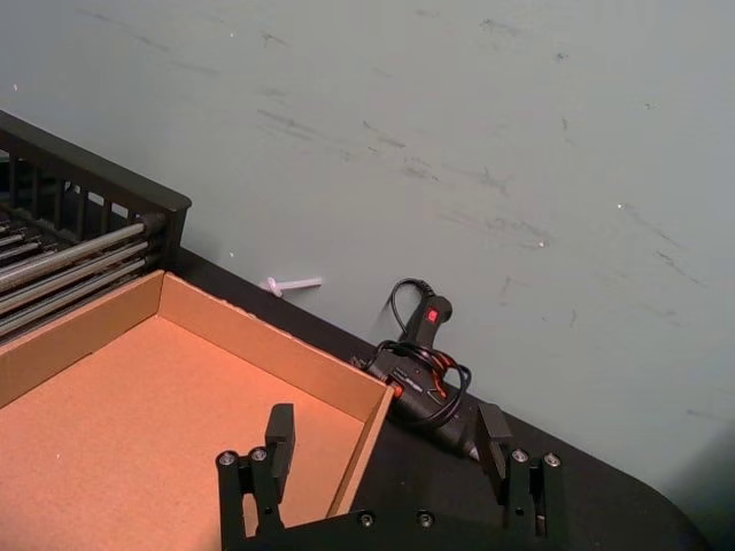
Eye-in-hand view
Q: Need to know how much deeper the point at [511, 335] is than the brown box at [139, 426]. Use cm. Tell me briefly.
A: Roughly 12 cm.
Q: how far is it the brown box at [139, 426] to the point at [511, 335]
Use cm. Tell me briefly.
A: About 29 cm.
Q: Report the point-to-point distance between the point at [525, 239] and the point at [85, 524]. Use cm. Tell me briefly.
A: Looks like 34 cm.
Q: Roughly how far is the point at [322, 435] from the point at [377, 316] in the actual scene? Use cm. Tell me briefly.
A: Best guess: 14 cm.
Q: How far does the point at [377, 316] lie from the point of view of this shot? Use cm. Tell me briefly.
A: That's 43 cm.
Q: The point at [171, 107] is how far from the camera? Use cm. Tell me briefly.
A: I'd say 43 cm.
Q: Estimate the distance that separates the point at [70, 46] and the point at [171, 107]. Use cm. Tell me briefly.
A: Around 13 cm, point to point.
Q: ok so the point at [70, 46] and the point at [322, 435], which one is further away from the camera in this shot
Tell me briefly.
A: That would be the point at [70, 46].
